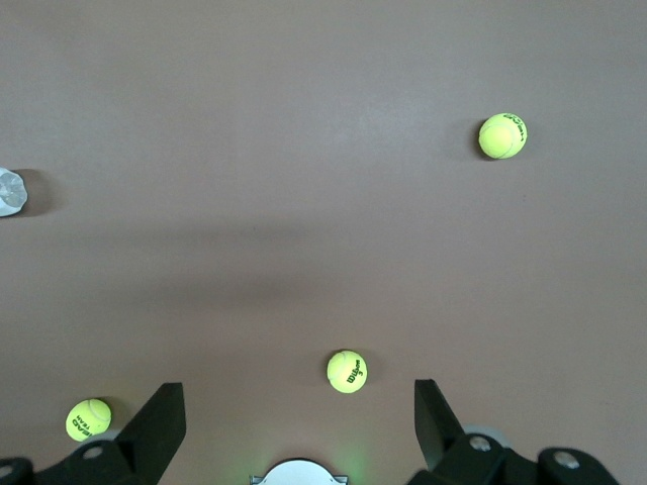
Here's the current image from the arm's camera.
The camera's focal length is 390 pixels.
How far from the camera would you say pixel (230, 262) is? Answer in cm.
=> 65.8 centimetres
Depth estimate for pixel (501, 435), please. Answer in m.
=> 0.730 metres
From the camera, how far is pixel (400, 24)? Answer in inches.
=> 23.1 inches
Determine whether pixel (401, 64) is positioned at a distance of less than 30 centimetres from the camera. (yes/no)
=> No
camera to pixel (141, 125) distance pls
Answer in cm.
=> 61.3 centimetres
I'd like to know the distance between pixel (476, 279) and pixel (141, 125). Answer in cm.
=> 60.5 centimetres
